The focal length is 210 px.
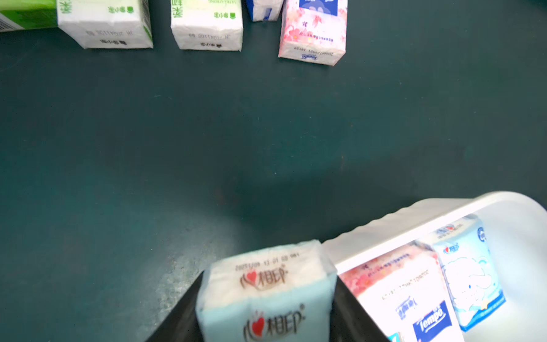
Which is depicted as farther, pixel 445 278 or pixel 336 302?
pixel 445 278

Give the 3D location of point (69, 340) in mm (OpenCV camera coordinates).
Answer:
(-152, 119, 152)

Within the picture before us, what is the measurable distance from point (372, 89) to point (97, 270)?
0.274 m

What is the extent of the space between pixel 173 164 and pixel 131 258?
0.247ft

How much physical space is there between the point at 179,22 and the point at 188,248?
6.24 inches

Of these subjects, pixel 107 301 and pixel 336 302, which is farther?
pixel 107 301

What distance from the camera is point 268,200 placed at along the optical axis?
178 millimetres

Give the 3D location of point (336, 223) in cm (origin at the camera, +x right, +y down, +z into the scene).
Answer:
(5.6, 4.4, 18.7)

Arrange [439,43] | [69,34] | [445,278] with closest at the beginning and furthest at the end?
[69,34] → [445,278] → [439,43]

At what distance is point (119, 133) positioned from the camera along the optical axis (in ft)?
0.528

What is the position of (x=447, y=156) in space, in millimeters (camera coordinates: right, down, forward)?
(172, -13, 207)

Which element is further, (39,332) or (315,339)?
(39,332)

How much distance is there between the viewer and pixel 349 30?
19.5cm

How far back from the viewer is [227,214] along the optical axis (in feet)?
0.565

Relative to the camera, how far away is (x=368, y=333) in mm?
63

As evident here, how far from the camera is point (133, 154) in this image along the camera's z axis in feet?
0.532

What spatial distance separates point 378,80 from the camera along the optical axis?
19.8 centimetres

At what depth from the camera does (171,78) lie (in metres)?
0.168

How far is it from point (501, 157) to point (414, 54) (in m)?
0.136

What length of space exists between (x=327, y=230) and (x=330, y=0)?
0.178 metres

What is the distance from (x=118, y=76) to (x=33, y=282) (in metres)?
0.158

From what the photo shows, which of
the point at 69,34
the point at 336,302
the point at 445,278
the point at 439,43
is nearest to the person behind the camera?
the point at 336,302

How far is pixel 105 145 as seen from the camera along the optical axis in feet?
0.522
